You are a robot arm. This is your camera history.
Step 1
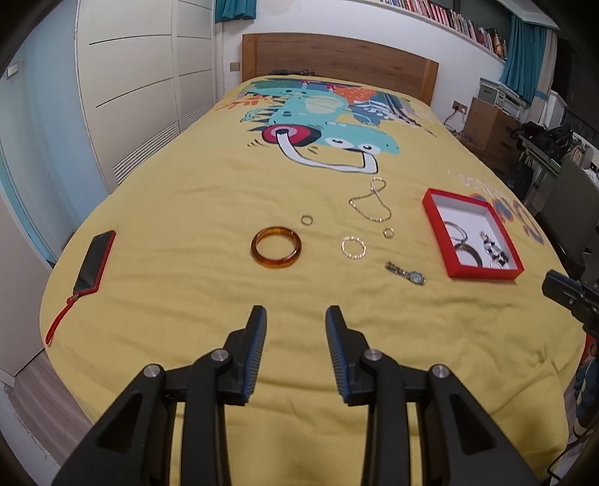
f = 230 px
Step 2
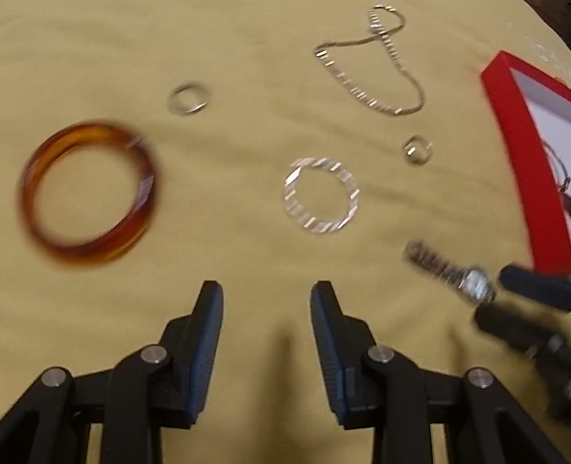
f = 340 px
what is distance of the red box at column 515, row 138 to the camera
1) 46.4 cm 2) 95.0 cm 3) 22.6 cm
3) 22.6 cm
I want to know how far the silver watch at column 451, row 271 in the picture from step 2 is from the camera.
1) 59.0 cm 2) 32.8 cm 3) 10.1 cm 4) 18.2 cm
4) 18.2 cm
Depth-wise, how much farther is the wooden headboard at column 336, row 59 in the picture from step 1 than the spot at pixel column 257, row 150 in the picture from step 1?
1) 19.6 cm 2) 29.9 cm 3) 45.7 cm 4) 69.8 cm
4) 69.8 cm
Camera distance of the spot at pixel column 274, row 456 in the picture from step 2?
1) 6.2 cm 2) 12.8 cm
2) 12.8 cm
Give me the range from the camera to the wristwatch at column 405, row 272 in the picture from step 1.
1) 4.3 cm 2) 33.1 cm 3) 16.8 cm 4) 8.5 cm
2) 33.1 cm
